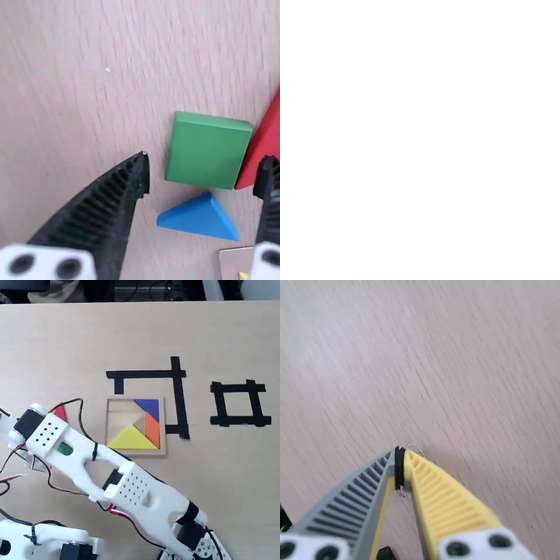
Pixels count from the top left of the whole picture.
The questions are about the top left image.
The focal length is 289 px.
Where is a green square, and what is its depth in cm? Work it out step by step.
Location: (208, 150)
Opposite edges: (169, 144), (244, 157)
Apparent size = √((244 - 169)² + (157 - 144)²) = 76 px
Actual size ≈ 3.6 cm
Distance from the camera = focal length × actual size / apparent size = 289 × 3.6 / 76 = 13.7 cm
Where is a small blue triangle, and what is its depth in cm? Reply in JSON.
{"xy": [200, 217], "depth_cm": 15.6}
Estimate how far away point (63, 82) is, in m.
0.132
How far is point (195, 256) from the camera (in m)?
0.179
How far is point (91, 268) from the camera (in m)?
0.073
